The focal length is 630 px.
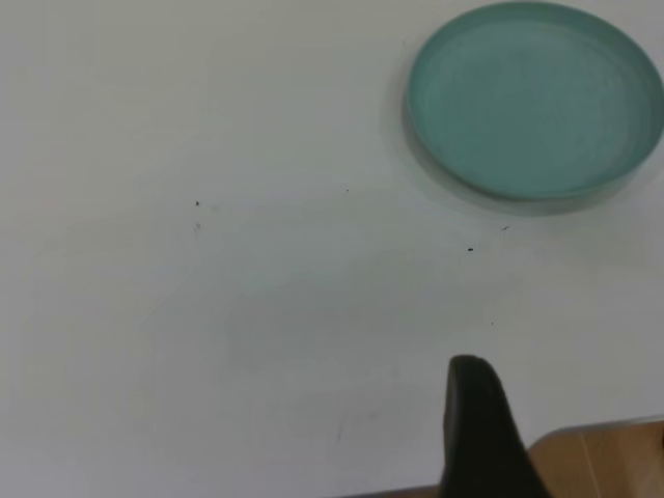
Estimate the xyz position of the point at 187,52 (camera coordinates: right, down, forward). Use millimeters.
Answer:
(-133, -179, 560)

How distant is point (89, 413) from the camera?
1.407ft

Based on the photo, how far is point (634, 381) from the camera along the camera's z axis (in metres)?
0.423

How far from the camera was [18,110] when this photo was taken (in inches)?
21.30

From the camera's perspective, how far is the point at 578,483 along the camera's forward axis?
1.351 ft

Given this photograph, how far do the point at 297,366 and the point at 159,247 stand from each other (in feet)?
0.466

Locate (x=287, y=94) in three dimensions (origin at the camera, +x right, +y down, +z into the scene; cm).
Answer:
(-4.3, -13.6, 53.6)

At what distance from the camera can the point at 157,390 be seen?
1.423 ft

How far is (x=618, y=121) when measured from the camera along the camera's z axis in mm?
507

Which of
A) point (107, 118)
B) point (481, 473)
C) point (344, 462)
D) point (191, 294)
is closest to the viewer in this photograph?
point (481, 473)

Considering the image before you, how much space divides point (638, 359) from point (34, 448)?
1.323 ft

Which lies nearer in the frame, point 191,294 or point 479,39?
point 191,294

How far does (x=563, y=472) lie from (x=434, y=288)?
145mm

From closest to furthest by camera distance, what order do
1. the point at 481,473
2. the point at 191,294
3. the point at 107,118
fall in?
the point at 481,473, the point at 191,294, the point at 107,118

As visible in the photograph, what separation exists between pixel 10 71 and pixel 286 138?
0.256m

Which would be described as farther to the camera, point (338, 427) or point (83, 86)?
point (83, 86)

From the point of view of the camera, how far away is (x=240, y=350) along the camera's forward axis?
0.443 m

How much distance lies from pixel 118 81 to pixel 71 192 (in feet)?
0.368

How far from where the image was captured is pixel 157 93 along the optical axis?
1.779ft

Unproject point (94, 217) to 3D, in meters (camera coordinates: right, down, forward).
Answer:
(-0.188, -0.030, 0.493)

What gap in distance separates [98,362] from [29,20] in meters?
0.342

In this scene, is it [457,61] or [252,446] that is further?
[457,61]

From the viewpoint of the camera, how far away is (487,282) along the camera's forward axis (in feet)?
1.497
